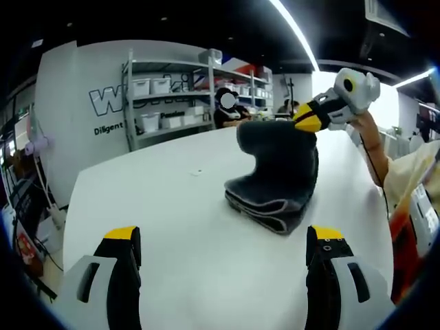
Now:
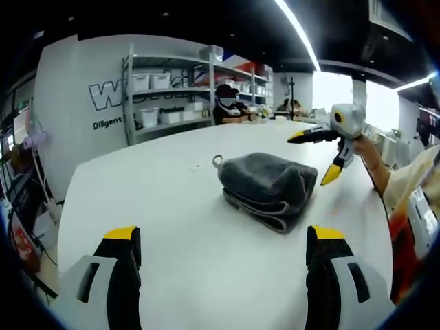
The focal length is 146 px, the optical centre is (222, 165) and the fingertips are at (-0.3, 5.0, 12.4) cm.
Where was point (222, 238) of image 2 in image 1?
[224, 240]
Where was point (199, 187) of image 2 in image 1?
[201, 191]
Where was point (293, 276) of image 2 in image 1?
[294, 277]
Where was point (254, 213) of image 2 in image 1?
[255, 215]
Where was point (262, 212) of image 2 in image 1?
[263, 214]
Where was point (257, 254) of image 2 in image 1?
[258, 255]
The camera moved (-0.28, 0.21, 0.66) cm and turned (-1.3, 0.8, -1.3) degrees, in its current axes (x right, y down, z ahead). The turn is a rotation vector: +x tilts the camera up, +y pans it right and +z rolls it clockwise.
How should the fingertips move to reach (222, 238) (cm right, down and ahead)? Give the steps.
In image 1: (224, 240)
Lens distortion: small
Without the rotation = (224, 240) rotated by (1.3, -0.8, 1.3) degrees = (220, 236)
Shift in x = 220 - 222 = -2 px, too small to triangulate
Depth ~ 21.2 cm
Right of the camera ~ -0.1 cm
Down from the camera ~ 11.6 cm
Offset = (right, down, depth) - fingertips = (-0.1, 11.6, 21.2) - (-0.3, 5.0, 12.4) = (0.2, 6.6, 8.8) cm
Between the fingers? no
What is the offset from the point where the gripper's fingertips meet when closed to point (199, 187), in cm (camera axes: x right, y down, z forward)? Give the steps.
In image 1: (201, 191)
Lens distortion: small
Without the rotation = (201, 191) rotated by (1.3, -0.8, 1.3) degrees = (198, 187)
Shift in x = 198 - 199 = -1 px, too small to triangulate
Depth ~ 35.6 cm
Right of the camera ~ -5.9 cm
Down from the camera ~ 5.5 cm
Offset = (right, down, depth) - fingertips = (-5.9, 5.5, 35.6) - (-0.3, 5.0, 12.4) = (-5.6, 0.5, 23.2) cm
Between the fingers? no
